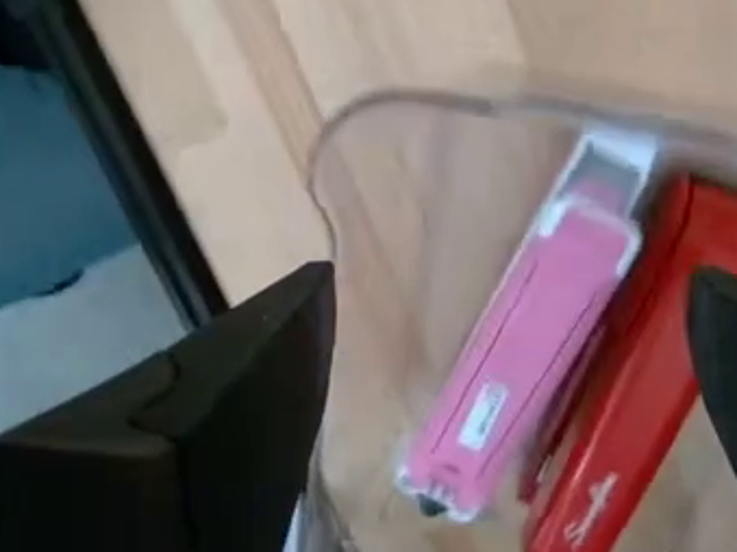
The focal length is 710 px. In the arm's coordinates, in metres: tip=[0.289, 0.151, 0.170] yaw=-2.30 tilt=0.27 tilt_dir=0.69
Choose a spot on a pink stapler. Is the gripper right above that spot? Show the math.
Pink stapler: pixel (577, 251)
Where the gripper would land: (603, 82)
Offset right in the image ≈ -0.001 m
Offset up in the image ≈ -0.049 m
Image right, in the arm's axes = (cos(yaw), sin(yaw)) = (cos(-2.30), sin(-2.30)) = (-0.666, -0.746)
Image up, in the arm's axes = (-sin(yaw), cos(yaw)) = (0.746, -0.666)
Move = offset right × image right + offset up × image up = -0.001 × (-0.666, -0.746) + (-0.049) × (0.746, -0.666) = (-0.036, 0.033) m
Goal = tip + move = (0.289, 0.151) + (-0.036, 0.033) = (0.253, 0.184) m
Distance to move = √((-0.036)² + 0.033²) = 0.049 m
Lined up (within 0.02 m)? 0.049 ≥ 0.02, so no
